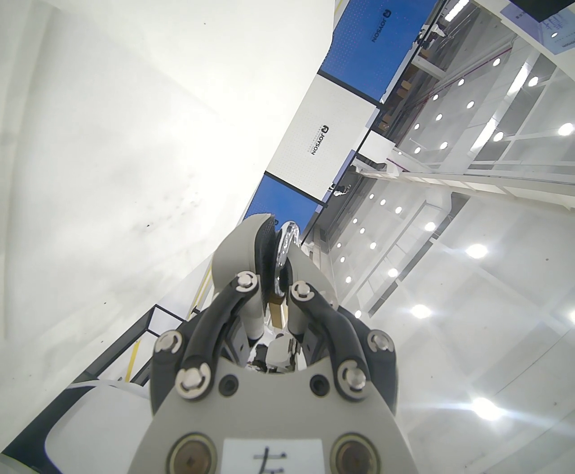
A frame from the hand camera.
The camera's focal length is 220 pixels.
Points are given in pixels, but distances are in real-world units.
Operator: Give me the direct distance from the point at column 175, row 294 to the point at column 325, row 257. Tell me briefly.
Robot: That's roughly 8.62m.
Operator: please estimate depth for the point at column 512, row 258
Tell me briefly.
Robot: About 5.24m.
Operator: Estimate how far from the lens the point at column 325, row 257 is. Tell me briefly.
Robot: The camera is 10.66m from the point at column 325, row 257.
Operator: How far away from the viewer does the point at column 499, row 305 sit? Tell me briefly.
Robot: Around 5.26m.
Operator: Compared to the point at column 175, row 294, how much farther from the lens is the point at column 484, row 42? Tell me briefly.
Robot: 3.95m more distance.
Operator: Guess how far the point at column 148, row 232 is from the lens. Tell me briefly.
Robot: 0.22m or so.
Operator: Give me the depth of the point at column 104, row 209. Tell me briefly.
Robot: That's 0.15m.
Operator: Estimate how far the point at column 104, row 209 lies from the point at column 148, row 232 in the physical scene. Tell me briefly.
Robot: ~0.07m
